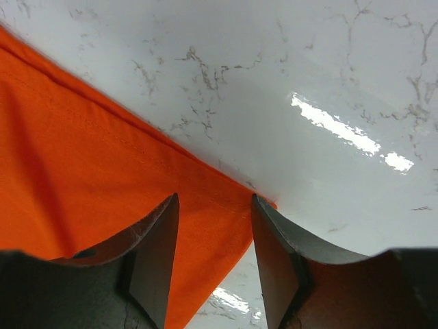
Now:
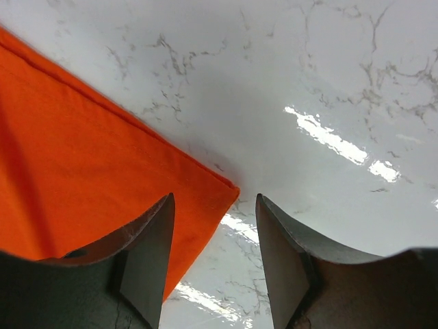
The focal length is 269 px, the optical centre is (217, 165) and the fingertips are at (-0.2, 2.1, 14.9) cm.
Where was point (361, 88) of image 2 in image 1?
[407, 102]
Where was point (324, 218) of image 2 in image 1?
[360, 236]
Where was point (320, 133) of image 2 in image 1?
[360, 149]
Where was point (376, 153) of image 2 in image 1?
[420, 171]
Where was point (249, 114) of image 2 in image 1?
[284, 131]
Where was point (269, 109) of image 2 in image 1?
[306, 125]
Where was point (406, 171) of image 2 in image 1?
out of view
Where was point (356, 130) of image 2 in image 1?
[400, 147]
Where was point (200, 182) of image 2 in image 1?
[233, 198]
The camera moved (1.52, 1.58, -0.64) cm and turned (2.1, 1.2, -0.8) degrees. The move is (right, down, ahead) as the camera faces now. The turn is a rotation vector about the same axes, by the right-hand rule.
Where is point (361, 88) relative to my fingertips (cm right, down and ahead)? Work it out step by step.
Same point in image 1: (407, 102)
Lens distortion: small
With the camera's turn undone = (407, 102) rotated by (-2.1, -1.2, 0.8) degrees = (398, 116)
Parallax in x = 398 - 361 = 37 px
Pixels from centre = 398 - 217 = 181 px
Depth = (focal length * move right - pixels from centre * move ahead) / parallax = (269 * 1.52 - 181 * (-0.64)) / 37 = (408.88 - (-115.84)) / 37 = 524.72 / 37 = 14.2 cm
Right of the camera = (x - centre x) * depth / focal length = (361 - 217) * 14.2 / 269 = 7.6 cm
Down from the camera = (y - centre y) * depth / focal length = (88 - 165) * 14.2 / 269 = -4.1 cm
From the fingertips = (right, down, depth) - fingertips = (7.6, -4.1, 14.2) - (-0.2, 2.1, 14.9) = (7.8, -6.2, -0.7) cm
Would the fingertips close on that exact spot? no
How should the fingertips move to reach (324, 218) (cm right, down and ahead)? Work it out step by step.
Same point in image 1: (360, 236)
Lens distortion: small
With the camera's turn undone = (360, 236) rotated by (-2.1, -1.2, 0.8) degrees = (353, 248)
Parallax in y = 248 - 218 = 30 px
Pixels from centre = 248 - 165 = 83 px
Depth = (focal length * move down - pixels from centre * move ahead) / parallax = (269 * 1.58 - 83 * (-0.64)) / 30 = (425.02 - (-53.12)) / 30 = 478.14 / 30 = 15.9 cm
Right of the camera = (x - centre x) * depth / focal length = (324 - 217) * 15.9 / 269 = 6.3 cm
Down from the camera = (y - centre y) * depth / focal length = (218 - 165) * 15.9 / 269 = 3.1 cm
From the fingertips = (right, down, depth) - fingertips = (6.3, 3.1, 15.9) - (-0.2, 2.1, 14.9) = (6.5, 1.0, 1.0) cm
Would the fingertips close on that exact spot? no
